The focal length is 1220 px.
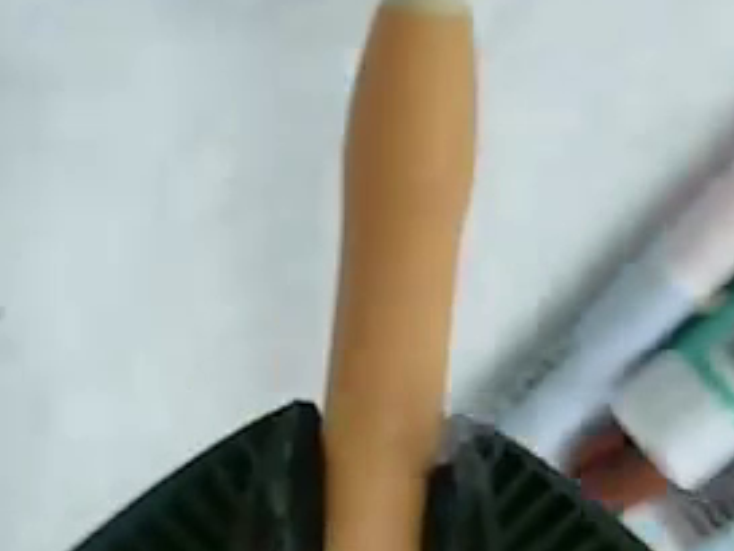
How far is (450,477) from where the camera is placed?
0.128m

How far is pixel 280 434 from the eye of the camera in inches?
5.09

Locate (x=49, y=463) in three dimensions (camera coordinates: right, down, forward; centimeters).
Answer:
(-5.0, 3.0, 19.4)

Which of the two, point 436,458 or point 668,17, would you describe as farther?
point 668,17

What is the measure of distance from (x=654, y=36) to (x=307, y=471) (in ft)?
0.338

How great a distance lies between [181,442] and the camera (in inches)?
7.87

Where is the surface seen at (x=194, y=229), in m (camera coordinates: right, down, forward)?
(-0.026, -0.007, 0.186)

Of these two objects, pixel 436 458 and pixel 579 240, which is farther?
pixel 579 240

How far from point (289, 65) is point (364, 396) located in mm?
69

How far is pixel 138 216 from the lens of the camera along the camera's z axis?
0.183 meters

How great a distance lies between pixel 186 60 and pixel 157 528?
0.083 meters

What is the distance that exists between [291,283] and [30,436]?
47 mm

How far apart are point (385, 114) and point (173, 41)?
0.212 feet

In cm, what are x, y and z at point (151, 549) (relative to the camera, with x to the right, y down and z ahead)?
(-2.0, 2.5, 11.1)

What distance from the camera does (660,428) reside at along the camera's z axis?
21.3 centimetres

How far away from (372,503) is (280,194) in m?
0.068

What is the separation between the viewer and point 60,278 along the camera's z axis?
18.3 centimetres

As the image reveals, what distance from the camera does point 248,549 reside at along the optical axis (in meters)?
0.115

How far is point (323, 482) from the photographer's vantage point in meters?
0.134

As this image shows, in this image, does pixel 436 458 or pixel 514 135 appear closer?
pixel 436 458

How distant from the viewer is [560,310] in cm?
21.0
